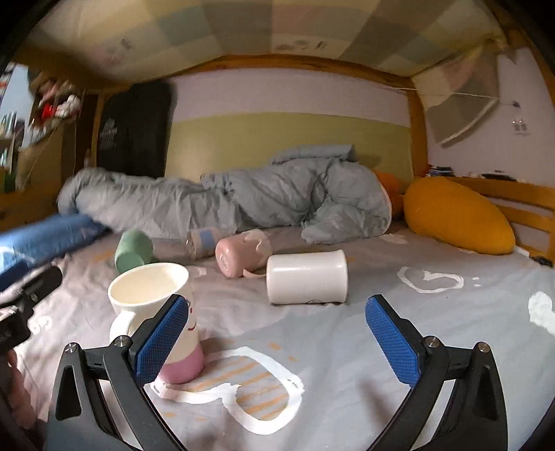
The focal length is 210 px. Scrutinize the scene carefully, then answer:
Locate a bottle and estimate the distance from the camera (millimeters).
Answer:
(203, 242), 509 millimeters

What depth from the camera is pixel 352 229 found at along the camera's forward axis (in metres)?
0.642

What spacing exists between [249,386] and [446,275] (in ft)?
1.306

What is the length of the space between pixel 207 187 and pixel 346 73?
3.242ft

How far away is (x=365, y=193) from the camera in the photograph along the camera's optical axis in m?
0.792

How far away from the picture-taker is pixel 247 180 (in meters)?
0.751

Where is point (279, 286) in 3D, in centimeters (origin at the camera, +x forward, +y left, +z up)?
(28.7, -0.3, -7.3)

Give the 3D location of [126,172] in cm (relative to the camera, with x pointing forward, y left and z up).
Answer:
(94.1, 84.0, 34.0)

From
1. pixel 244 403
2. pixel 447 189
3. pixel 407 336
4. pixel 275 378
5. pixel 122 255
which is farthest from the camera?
pixel 447 189

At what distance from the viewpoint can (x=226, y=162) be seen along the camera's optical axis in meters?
1.038

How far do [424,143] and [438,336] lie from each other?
1.300m

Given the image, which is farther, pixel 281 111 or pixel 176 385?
pixel 281 111

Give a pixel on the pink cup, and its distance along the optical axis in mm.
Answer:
(239, 255), 388 mm

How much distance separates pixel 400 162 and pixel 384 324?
1308mm

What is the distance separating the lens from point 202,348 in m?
0.206

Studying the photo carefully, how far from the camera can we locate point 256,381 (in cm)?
16.4

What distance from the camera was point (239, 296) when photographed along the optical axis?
326 mm

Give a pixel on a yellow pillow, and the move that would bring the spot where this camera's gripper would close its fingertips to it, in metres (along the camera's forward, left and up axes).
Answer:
(457, 214), offset (0.363, -0.569, 0.096)

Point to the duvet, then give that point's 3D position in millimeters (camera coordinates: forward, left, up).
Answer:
(242, 201), at (725, 119, 112)

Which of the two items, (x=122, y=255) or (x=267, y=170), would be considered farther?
(x=267, y=170)

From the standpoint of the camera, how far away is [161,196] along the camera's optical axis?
0.646 m

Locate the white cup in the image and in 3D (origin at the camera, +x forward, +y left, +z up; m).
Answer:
(307,276), at (0.283, -0.041, -0.058)

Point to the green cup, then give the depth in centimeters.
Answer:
[134,252], 35.8 centimeters
